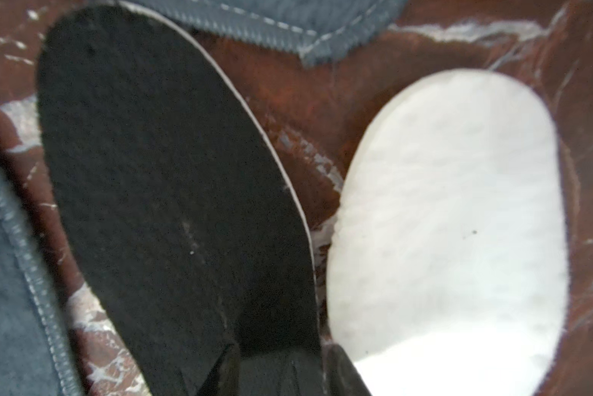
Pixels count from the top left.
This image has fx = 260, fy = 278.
> A puck slides from the black insole seen at 161,156 horizontally toward the right border of the image. Will it go over the image's central vertical line?
[A] no
[B] yes
B
> Would someone who claims the black insole seen at 161,156 lies right of the image centre be mistaken?
[A] no
[B] yes
B
